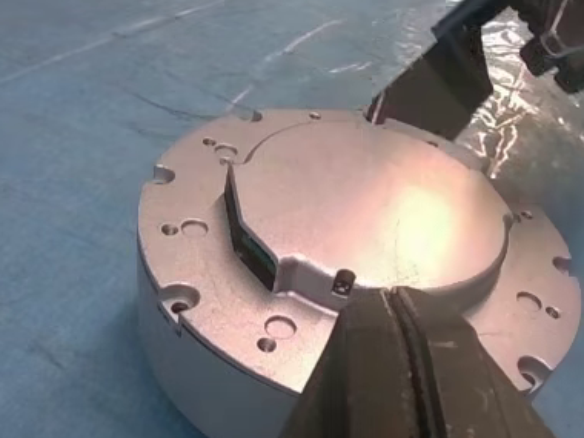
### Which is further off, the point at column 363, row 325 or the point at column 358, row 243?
The point at column 358, row 243.

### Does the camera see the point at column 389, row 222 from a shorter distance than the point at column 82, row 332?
Yes.

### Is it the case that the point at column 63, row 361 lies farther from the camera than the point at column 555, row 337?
Yes.

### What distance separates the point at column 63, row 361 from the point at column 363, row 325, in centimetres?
8.7 cm.

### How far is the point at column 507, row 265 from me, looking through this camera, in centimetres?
12.3 cm.

